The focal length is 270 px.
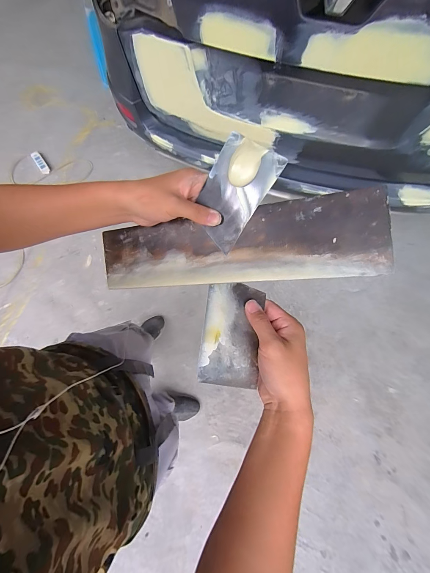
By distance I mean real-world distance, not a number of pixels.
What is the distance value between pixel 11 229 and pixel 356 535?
1540mm

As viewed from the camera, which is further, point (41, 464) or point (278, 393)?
point (278, 393)

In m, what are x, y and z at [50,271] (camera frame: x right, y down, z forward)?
(-0.903, -0.088, 1.474)

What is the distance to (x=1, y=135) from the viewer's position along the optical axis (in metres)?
1.774

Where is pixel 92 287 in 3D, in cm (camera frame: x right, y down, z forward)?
(-66.4, 0.0, 146.1)

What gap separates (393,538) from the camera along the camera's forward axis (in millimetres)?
1168

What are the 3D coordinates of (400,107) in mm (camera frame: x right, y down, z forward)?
(508, -493, 742)

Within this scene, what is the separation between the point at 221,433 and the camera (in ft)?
4.122

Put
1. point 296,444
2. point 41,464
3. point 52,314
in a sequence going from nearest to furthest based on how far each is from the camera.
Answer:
point 41,464 → point 296,444 → point 52,314

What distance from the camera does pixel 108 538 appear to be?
347mm

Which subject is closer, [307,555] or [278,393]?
[278,393]

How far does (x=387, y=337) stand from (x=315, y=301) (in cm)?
35.8

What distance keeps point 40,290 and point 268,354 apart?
1.497 metres

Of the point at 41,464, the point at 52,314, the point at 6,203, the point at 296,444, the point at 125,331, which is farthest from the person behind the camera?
the point at 52,314

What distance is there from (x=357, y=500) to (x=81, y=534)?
4.302 feet

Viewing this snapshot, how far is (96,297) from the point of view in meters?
1.443

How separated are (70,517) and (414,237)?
5.917 feet

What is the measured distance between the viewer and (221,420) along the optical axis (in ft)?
4.188

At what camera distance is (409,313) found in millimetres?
1433

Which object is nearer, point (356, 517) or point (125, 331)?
point (125, 331)

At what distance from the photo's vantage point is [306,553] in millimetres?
1140

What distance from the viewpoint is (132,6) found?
2.372ft

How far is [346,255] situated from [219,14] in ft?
2.384
